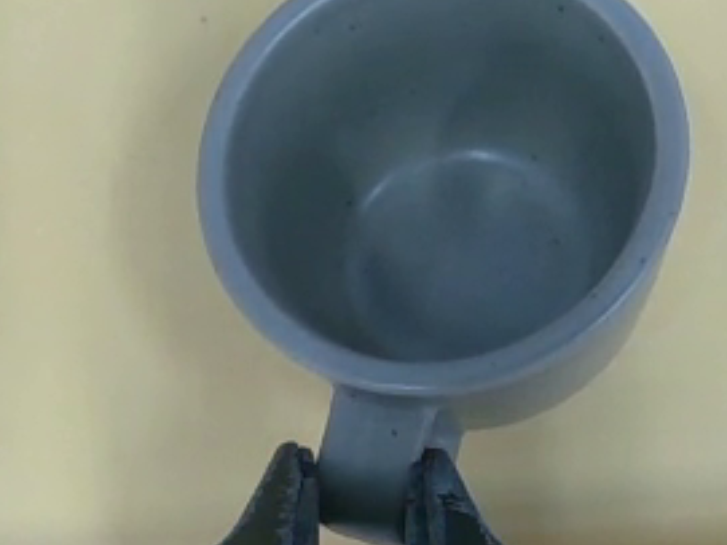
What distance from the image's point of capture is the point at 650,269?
131 millimetres

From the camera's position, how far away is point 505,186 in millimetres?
171

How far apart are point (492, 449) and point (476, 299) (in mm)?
38

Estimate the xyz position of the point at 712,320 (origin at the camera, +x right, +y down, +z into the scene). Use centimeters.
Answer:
(6.6, 0.9, 19.7)

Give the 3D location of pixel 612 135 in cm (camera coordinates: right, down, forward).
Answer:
(3.6, -1.9, 15.2)

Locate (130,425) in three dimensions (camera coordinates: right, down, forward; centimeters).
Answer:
(-4.2, 2.8, 18.9)

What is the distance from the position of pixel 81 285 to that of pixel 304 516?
94mm

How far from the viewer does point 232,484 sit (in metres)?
0.188

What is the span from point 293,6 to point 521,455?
0.297ft

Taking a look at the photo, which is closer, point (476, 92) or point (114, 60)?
point (476, 92)

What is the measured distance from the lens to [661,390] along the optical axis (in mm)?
194

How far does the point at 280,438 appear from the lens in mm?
190

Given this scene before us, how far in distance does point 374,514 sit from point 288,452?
15 millimetres

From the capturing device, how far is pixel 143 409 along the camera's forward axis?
18.9 cm

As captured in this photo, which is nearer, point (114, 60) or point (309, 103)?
point (309, 103)

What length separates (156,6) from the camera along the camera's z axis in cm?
20.3

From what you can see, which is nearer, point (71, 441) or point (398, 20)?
point (398, 20)

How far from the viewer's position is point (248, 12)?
204 millimetres

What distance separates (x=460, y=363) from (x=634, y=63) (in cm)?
4.7

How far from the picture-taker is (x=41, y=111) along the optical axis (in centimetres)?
19.8

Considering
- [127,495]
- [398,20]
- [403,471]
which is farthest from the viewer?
[127,495]

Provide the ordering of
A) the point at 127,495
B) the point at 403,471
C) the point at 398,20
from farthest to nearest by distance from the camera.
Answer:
1. the point at 127,495
2. the point at 398,20
3. the point at 403,471

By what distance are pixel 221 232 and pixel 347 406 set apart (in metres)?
0.030
